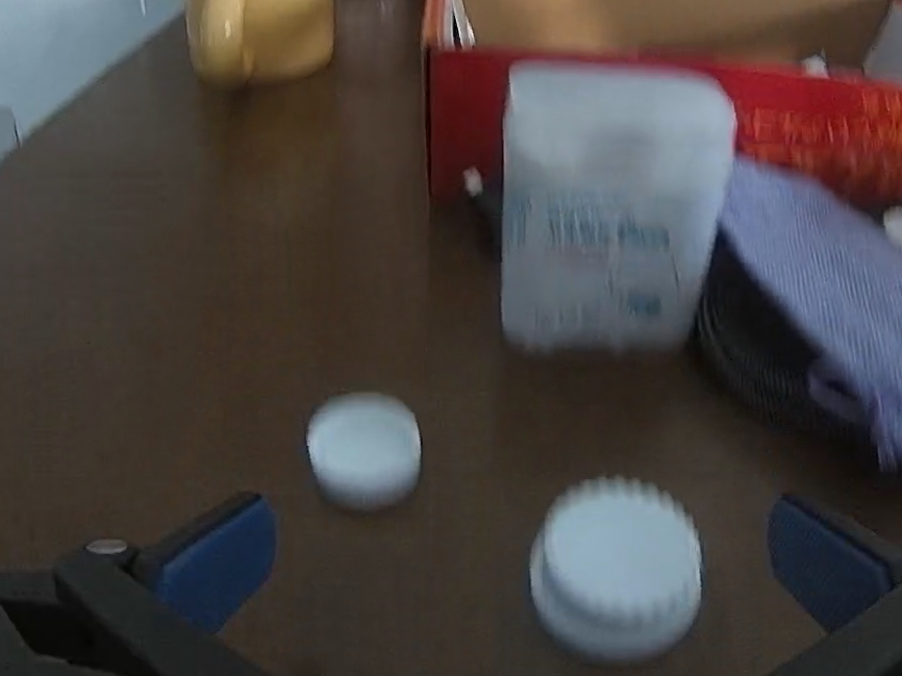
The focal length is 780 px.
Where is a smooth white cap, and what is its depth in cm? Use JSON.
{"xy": [365, 452], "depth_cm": 19.9}
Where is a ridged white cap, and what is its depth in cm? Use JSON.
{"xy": [615, 582], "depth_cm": 15.9}
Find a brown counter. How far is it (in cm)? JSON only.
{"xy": [113, 291], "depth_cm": 26.7}
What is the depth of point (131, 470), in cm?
20.0
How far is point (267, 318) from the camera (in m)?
0.259
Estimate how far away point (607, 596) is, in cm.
15.6
